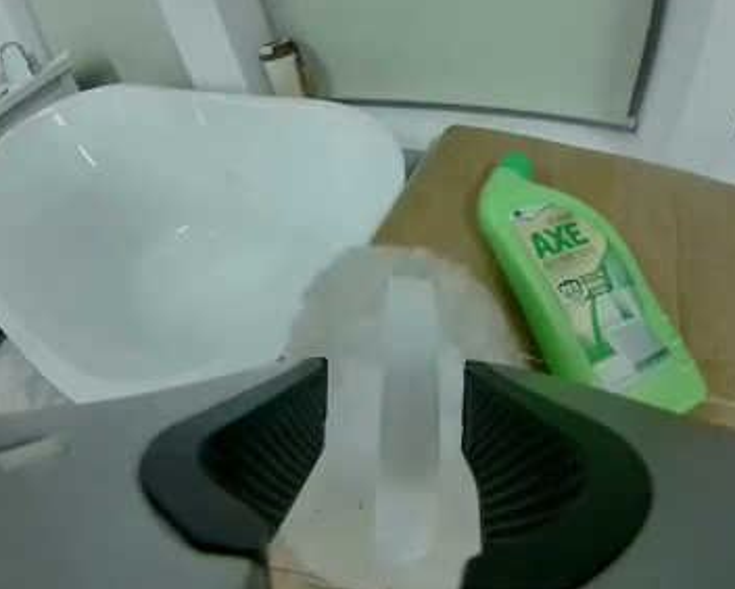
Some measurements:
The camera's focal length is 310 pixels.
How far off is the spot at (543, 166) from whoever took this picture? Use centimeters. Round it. roughly 26 centimeters
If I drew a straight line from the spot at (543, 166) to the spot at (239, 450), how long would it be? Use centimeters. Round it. roughly 32 centimeters
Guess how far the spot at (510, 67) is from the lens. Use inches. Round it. roughly 18 inches
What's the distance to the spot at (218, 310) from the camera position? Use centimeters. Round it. roughly 86 centimeters
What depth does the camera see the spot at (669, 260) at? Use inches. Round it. roughly 8 inches
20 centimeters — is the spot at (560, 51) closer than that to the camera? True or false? false
